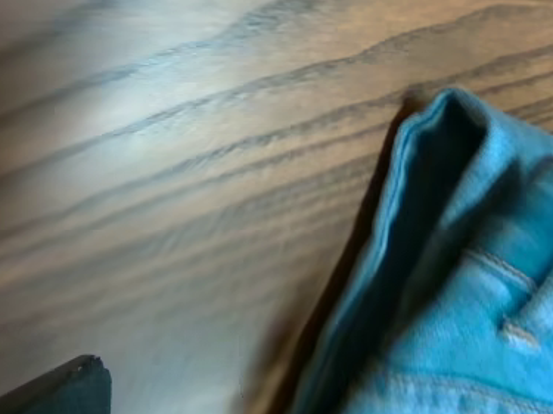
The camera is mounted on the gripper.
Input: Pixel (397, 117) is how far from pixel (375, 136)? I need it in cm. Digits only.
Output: 1.1
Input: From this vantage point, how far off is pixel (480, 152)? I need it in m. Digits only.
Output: 0.166
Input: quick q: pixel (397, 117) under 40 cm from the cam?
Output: Yes
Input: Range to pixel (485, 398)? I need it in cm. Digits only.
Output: 16.1
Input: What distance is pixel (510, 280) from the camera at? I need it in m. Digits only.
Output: 0.159
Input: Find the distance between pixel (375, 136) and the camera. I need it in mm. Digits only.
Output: 164
